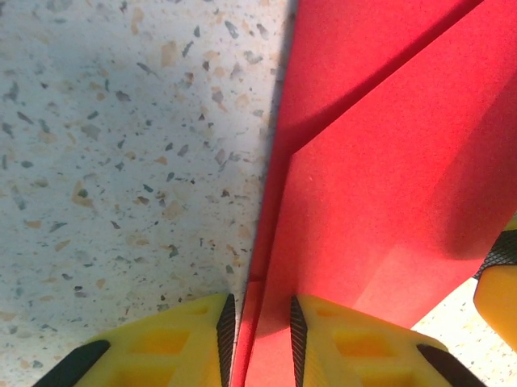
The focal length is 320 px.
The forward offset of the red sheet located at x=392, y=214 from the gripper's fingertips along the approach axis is 0.017 m.
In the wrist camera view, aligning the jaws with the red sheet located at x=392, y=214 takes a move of 0.040 m right and 0.023 m up.
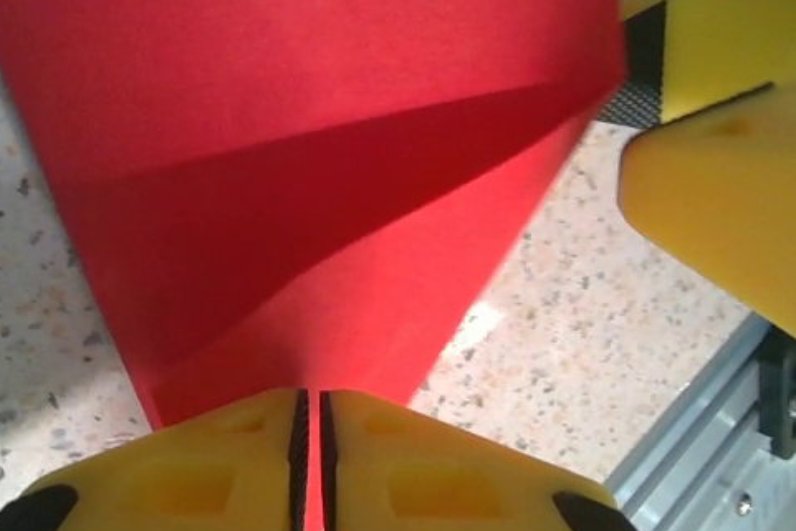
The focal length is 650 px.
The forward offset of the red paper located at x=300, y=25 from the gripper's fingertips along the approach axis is 0.033 m.
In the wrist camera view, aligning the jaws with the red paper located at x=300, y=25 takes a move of 0.003 m left and 0.049 m up.
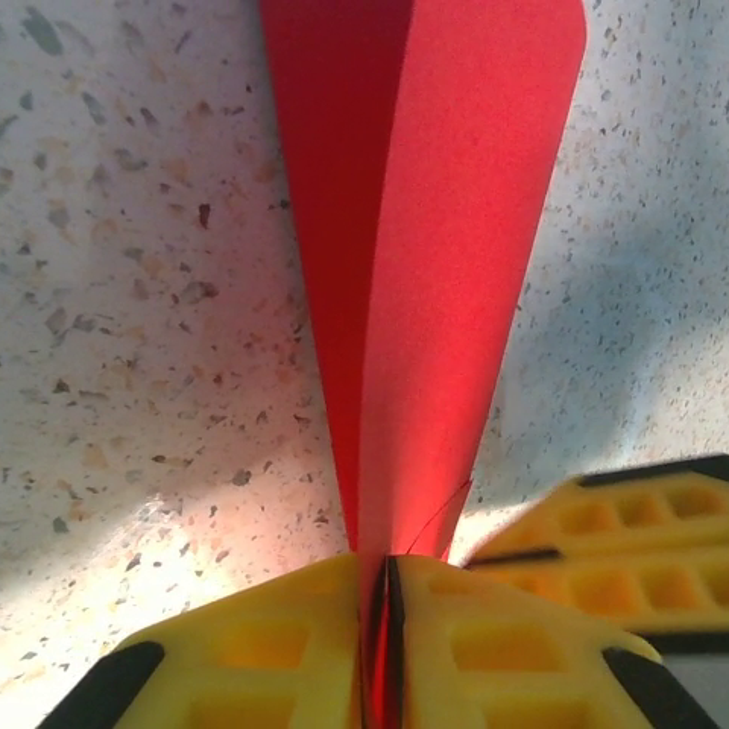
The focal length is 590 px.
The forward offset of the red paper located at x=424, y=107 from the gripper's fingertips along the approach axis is 0.045 m.
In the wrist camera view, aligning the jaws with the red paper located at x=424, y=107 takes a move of 0.007 m right and 0.066 m up.
